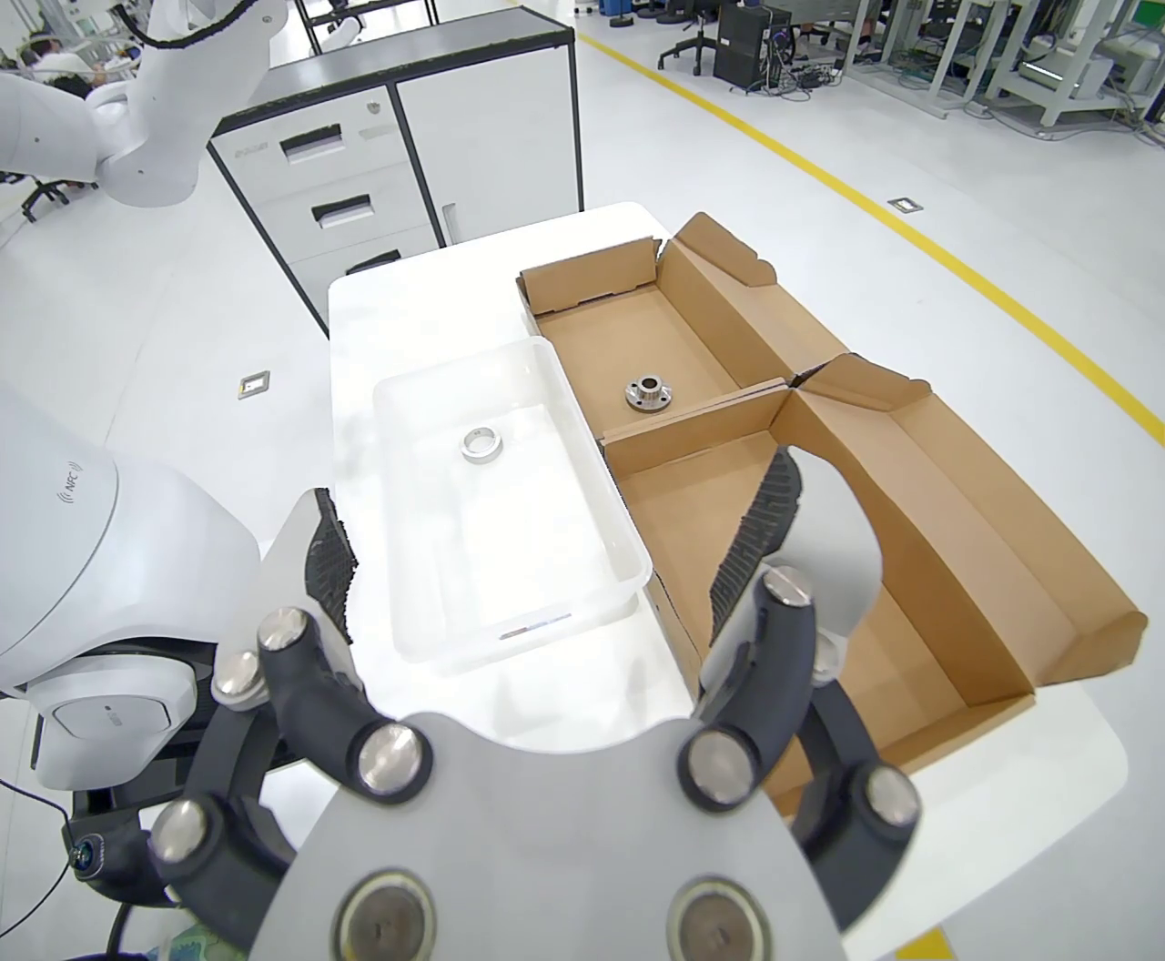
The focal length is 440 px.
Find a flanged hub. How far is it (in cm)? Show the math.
Position in the image: (648, 395)
Endpoints: (625, 394), (672, 394)
Apparent span = 672 − 625 = 47 px
Real span ≈ 5.7 cm
Depth = focal length × real span / apparent span = 440 × 5.7 / 47 = 53.4 cm
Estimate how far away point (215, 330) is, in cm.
179.7
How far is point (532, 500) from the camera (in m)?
0.48
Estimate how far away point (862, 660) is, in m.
0.36
